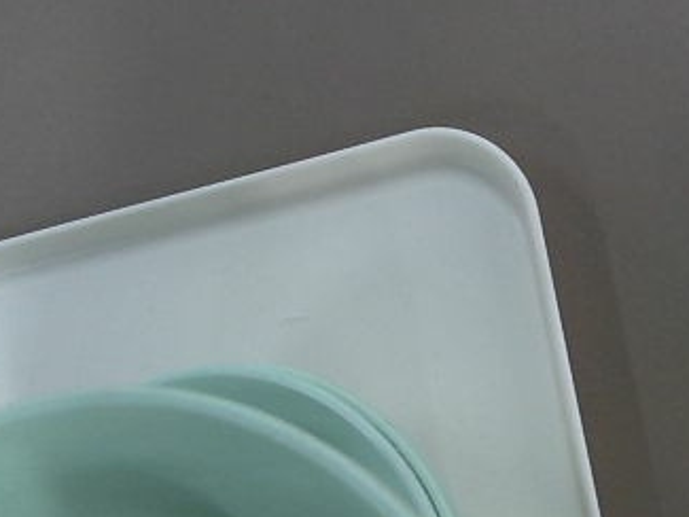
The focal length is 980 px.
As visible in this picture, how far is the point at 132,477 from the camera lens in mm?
216

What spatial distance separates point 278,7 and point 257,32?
0.038 feet

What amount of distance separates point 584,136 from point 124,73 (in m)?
0.172

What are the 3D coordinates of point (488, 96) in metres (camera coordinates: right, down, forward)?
(0.047, -0.053, 0.318)

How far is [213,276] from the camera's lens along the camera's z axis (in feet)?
1.136

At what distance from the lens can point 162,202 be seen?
353 millimetres

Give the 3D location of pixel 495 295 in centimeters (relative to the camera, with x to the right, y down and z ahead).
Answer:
(4.8, 1.2, 30.7)

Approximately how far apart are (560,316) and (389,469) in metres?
0.072

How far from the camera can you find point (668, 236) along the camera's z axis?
0.957 feet

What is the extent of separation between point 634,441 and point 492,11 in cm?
14.6

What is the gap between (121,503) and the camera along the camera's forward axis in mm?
216

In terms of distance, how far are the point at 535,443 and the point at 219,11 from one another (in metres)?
0.189

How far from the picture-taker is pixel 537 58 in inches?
12.33

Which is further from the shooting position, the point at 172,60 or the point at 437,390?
the point at 172,60

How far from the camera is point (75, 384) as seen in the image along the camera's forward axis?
36.4 centimetres

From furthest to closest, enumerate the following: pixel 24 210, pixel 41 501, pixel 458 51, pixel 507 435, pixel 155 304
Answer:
1. pixel 24 210
2. pixel 155 304
3. pixel 458 51
4. pixel 507 435
5. pixel 41 501

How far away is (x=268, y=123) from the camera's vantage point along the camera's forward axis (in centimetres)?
34.7

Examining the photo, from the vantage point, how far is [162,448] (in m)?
0.215

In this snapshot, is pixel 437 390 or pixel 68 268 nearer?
pixel 437 390

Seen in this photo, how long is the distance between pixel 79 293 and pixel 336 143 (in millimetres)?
110

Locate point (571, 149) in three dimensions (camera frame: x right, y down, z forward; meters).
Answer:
(0.072, -0.035, 0.306)

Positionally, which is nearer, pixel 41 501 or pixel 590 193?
pixel 41 501

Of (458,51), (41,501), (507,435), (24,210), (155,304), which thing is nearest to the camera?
(41,501)
